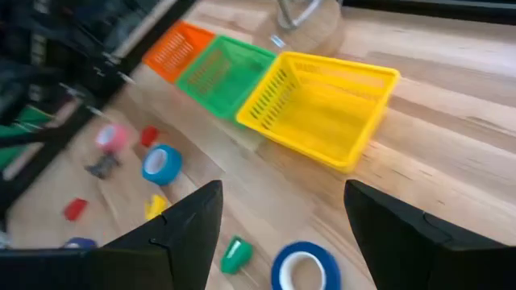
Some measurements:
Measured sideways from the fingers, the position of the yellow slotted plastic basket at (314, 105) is 5.6 cm to the right.
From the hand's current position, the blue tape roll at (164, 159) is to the left.
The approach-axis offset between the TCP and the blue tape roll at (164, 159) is 27.6 cm.
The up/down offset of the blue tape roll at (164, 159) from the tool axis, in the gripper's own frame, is 10.9 cm down.
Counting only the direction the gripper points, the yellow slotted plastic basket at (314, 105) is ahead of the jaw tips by 24.4 cm.
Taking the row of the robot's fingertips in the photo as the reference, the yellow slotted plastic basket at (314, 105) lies above it.
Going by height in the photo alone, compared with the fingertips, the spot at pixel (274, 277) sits lower.
